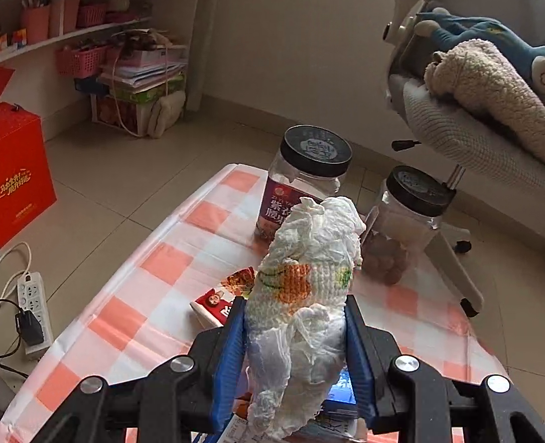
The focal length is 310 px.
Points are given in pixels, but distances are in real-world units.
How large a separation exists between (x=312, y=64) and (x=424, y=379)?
1.249m

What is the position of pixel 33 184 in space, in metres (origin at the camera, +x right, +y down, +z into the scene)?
(-0.688, -0.111, 0.686)

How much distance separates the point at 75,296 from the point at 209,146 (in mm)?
771

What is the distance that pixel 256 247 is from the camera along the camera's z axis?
46.3 cm

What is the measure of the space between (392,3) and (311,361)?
1221mm

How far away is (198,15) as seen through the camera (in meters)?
1.027

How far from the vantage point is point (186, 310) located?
363 millimetres

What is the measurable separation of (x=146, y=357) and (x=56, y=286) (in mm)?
483

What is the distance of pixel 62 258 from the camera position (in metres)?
0.663

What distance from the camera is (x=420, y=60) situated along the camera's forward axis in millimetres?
636

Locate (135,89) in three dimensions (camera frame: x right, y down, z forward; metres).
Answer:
(-0.488, -0.465, 0.945)

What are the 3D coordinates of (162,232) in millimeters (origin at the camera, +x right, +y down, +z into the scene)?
(-167, 16, 448)

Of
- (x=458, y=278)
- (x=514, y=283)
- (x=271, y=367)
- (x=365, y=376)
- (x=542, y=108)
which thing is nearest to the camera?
(x=365, y=376)

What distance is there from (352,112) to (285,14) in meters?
0.490

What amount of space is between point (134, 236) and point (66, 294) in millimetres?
248

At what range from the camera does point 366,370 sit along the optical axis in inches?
2.88

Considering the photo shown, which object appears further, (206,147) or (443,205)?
(206,147)

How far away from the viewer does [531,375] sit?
24.33 inches

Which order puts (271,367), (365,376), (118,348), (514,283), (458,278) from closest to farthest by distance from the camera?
(365,376) → (271,367) → (118,348) → (458,278) → (514,283)

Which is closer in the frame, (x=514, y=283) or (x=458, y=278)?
(x=458, y=278)

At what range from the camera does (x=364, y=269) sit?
0.464 m

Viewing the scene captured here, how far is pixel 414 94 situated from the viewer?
0.494 metres

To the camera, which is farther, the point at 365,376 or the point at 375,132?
the point at 375,132
